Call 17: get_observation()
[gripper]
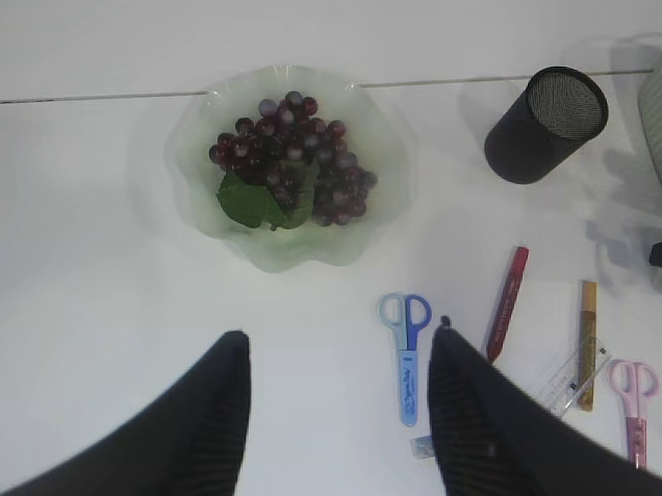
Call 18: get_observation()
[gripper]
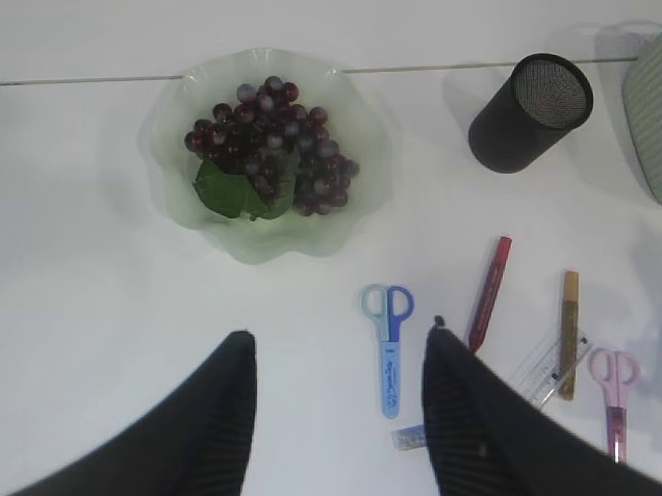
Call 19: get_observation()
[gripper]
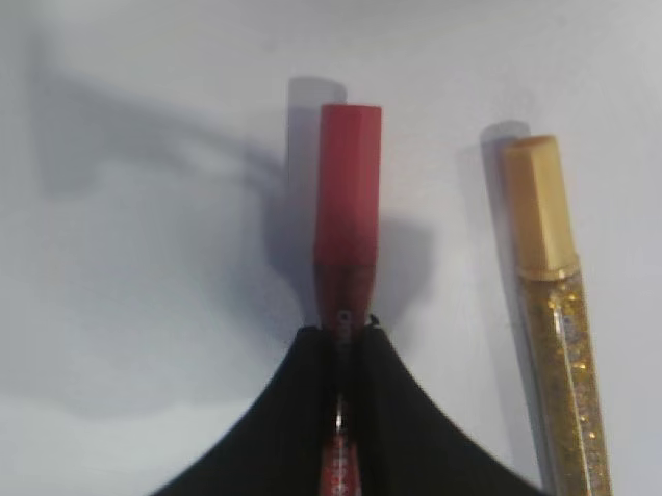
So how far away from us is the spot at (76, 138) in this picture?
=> about 107mm
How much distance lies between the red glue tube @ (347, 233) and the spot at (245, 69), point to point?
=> about 41mm
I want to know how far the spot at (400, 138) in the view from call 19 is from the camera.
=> about 118mm
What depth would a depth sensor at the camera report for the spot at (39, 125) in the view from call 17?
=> about 523mm
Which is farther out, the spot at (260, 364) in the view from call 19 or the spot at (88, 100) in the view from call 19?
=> the spot at (260, 364) in the view from call 19
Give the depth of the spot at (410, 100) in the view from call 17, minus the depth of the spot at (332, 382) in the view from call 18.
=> 107mm
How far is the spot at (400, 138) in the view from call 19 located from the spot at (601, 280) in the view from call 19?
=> about 68mm
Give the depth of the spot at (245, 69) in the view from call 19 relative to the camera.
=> about 108mm
